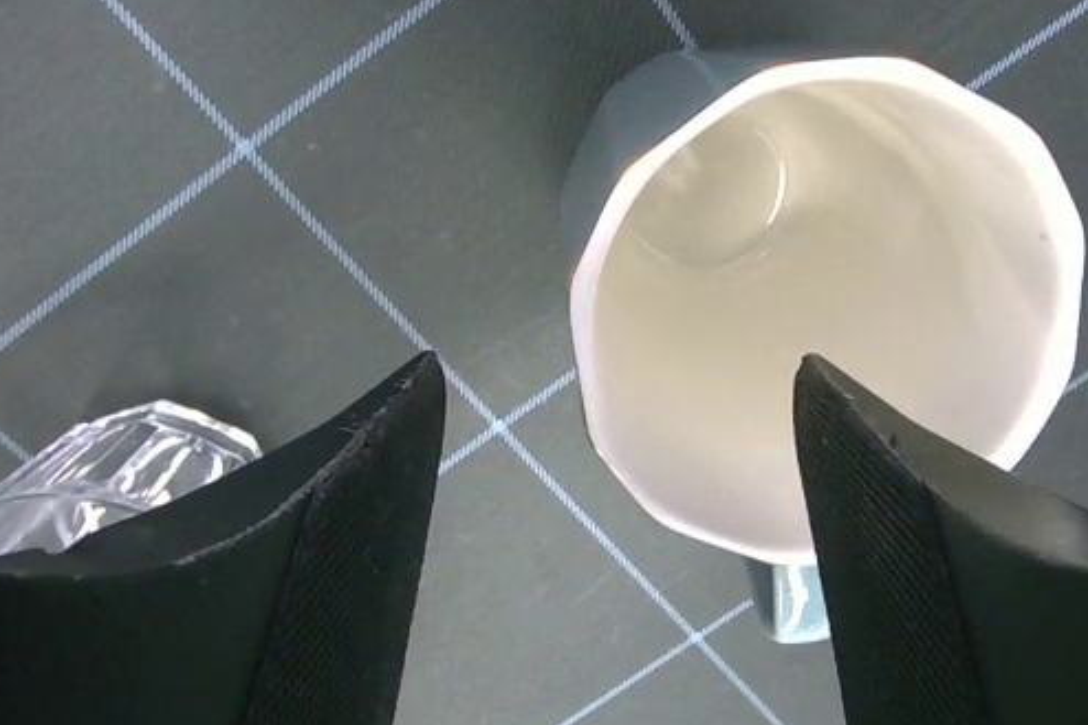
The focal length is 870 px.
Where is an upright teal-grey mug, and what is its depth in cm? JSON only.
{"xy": [833, 298], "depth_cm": 20.2}
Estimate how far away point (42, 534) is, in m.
0.19
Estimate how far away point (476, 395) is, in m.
0.25
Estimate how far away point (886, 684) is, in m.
0.10
